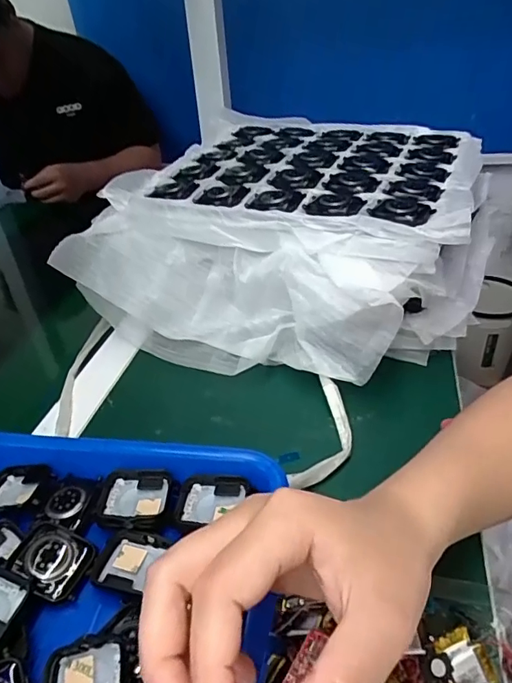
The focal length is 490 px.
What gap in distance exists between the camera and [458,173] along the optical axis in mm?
435

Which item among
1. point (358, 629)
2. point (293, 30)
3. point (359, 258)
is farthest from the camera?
point (293, 30)

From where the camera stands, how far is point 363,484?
0.355 metres

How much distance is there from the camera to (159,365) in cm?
45.8

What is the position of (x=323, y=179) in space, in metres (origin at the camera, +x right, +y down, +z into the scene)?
(0.062, -0.148, 0.452)

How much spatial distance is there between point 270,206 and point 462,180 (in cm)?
16.6

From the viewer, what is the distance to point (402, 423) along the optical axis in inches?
15.11

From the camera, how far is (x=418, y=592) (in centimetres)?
18.2

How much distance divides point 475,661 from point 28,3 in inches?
63.65

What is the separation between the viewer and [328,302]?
383 mm

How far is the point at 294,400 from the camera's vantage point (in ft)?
1.326

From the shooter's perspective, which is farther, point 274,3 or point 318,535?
point 274,3

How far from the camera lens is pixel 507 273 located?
1.163 m

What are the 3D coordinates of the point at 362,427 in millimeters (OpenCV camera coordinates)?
(82, 67, 382)

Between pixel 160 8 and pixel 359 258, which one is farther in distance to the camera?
pixel 160 8

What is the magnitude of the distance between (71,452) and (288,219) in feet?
0.790

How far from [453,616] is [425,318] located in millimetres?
227

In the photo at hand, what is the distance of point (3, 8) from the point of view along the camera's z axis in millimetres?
953

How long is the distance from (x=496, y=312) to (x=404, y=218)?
82.4 centimetres

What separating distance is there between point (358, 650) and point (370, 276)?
0.919 feet

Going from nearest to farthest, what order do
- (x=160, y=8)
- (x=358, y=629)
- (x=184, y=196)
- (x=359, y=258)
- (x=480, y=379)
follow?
(x=358, y=629) < (x=359, y=258) < (x=184, y=196) < (x=160, y=8) < (x=480, y=379)

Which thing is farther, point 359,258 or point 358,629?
point 359,258

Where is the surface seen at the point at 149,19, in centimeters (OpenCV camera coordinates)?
(-16.6, -50.2, 77.0)
